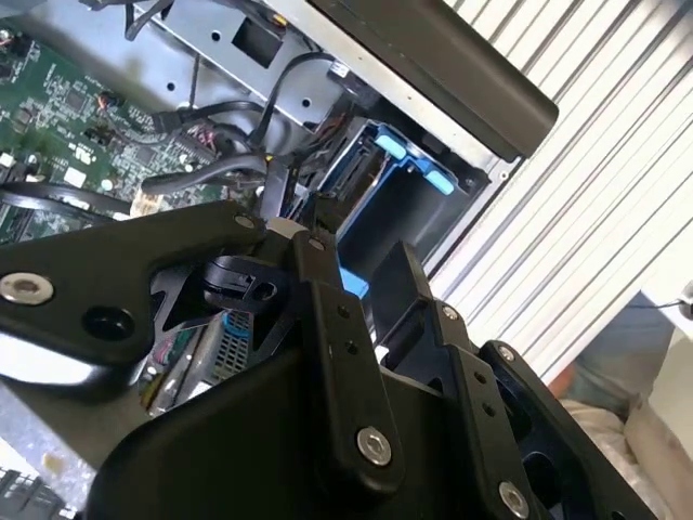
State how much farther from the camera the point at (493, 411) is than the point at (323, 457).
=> 0.022 m
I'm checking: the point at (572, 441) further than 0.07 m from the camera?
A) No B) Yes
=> B
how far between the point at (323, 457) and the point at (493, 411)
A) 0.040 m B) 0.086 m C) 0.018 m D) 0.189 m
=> A
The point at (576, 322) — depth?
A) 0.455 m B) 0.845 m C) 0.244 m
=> A
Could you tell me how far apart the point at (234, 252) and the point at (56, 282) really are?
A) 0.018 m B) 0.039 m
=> B
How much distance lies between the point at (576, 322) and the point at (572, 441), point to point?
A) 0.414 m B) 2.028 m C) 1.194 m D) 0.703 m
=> A
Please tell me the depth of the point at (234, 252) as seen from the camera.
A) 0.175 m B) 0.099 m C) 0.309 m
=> B
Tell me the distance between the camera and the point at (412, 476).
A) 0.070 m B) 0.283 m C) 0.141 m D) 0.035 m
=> A
